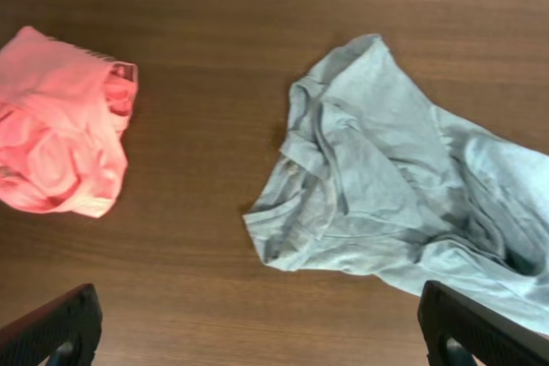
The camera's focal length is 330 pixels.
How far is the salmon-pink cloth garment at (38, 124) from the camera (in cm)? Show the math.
Actual span ~ 21.1 cm
Edges: (10, 205), (68, 43)
Span in the image = sqrt((68 - 10)**2 + (205 - 43)**2) = 172 px
Depth = focal length * actual span / span in the image = 330 * 21.1 / 172 = 40.5 cm
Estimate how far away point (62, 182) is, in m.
0.387
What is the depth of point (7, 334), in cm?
6.5
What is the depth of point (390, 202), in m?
0.389
